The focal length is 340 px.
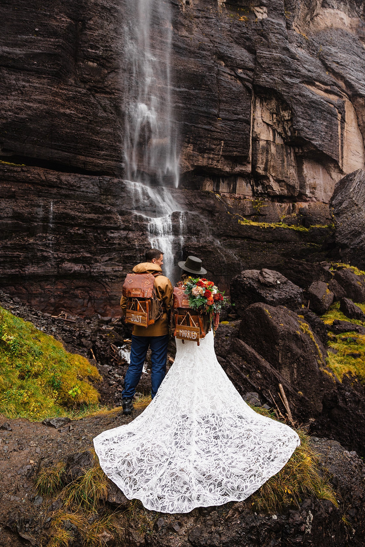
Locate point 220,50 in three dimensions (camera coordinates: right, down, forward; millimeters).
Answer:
(2542, -15120, 23150)

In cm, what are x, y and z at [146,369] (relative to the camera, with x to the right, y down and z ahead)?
(-118, 315, 1116)

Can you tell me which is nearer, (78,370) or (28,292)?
(78,370)

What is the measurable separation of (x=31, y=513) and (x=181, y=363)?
2.37 metres

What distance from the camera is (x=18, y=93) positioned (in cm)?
1646

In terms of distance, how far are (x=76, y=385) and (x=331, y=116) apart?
28.6 metres

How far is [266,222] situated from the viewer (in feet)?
78.3

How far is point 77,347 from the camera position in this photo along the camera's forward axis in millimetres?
11275

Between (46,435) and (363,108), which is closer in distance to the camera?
(46,435)

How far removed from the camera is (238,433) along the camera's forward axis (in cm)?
406

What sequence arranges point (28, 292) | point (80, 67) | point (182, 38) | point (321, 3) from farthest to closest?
point (321, 3) > point (182, 38) > point (80, 67) > point (28, 292)

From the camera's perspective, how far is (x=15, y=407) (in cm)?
612

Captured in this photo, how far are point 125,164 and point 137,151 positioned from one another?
1.64 m

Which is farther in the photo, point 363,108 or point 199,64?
point 363,108

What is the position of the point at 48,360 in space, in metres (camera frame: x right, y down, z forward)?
(-3.26, 2.12, 8.26)

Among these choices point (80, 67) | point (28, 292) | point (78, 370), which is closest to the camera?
point (78, 370)

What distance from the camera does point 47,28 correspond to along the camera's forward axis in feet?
57.2

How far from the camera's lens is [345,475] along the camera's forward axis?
14.5 feet

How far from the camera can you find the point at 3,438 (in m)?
4.83

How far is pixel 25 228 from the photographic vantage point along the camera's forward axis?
14.9 m

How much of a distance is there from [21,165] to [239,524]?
16651 millimetres

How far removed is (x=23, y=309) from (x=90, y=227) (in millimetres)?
5147

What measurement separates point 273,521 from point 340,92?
33471mm
